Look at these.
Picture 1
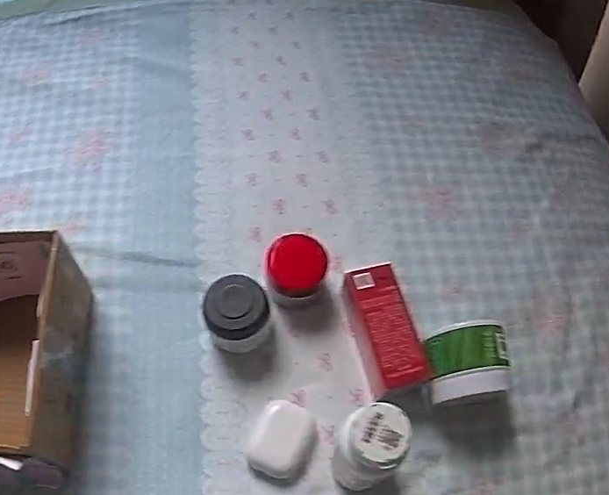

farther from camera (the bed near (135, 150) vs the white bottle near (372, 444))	the bed
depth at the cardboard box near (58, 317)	346 mm
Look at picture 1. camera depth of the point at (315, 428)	384 mm
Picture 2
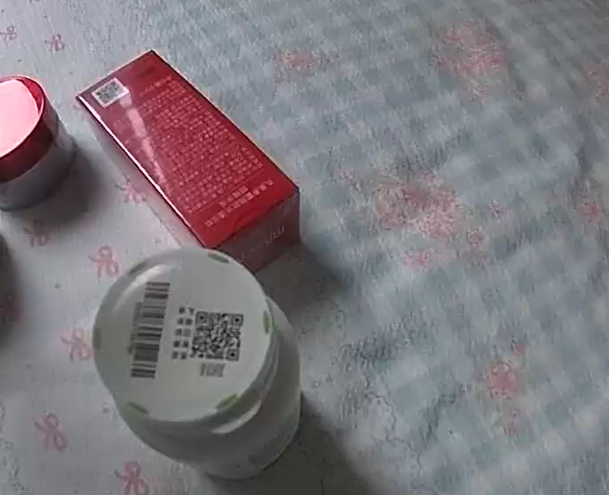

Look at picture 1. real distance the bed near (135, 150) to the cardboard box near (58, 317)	223 mm
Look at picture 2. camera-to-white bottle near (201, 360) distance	93 mm
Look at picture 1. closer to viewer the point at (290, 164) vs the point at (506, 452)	the point at (506, 452)
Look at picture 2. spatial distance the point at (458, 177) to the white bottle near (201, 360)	168 mm
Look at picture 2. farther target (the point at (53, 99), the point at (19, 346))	the point at (53, 99)
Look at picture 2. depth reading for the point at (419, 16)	273 mm
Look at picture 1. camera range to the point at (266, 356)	419 mm
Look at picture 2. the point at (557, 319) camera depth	201 mm
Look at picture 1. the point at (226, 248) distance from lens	462 mm
